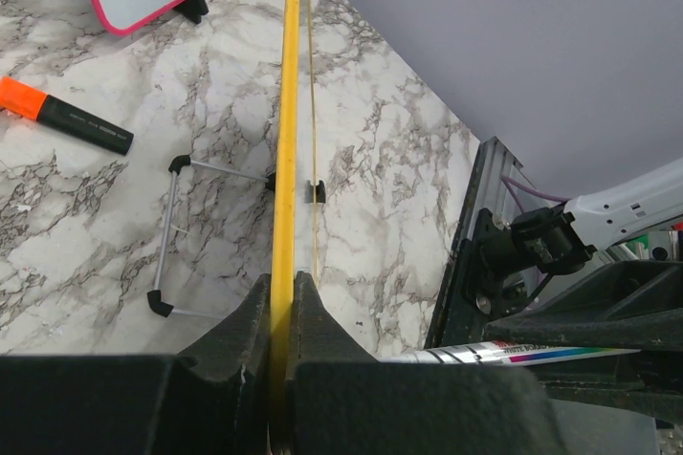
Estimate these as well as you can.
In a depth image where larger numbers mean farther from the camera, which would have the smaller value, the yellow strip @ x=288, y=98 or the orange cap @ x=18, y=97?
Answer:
the yellow strip
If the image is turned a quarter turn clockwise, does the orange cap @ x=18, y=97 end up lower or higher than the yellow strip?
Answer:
higher
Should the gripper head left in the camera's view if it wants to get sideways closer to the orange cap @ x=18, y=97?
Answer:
yes
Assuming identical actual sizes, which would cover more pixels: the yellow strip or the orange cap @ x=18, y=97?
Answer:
the yellow strip
